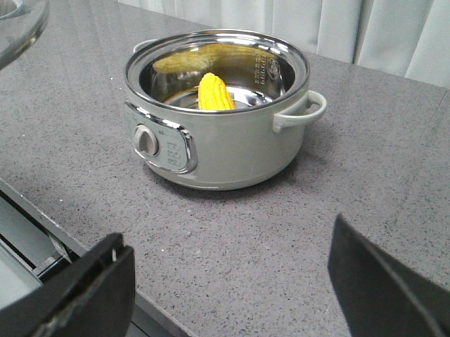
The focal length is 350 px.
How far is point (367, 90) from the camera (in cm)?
66.1
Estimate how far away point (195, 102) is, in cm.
54.9
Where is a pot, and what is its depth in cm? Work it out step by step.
Location: (233, 149)
Edges: (124, 109), (324, 109)
Apparent size = 324 - 124 = 200 px
Actual size: about 23.6 cm
Depth = focal length * actual size / apparent size = 350 * 23.6 / 200 = 41.3 cm
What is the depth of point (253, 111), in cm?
37.1
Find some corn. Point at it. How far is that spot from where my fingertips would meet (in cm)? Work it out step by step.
Where the fingertips would meet: at (231, 255), depth: about 11.7 cm
Corn: at (214, 97), depth: about 46.6 cm
Ahead = object depth - fingertip depth = 46.6 - 11.7 = 34.9 cm
Right of the fingertips: about -1.4 cm
Down from the fingertips: about -11.6 cm
Distance = sqrt(ahead^2 + right^2 + down^2) = sqrt(34.9^2 + (-1.4)^2 + (-11.6)^2) = 36.8 cm
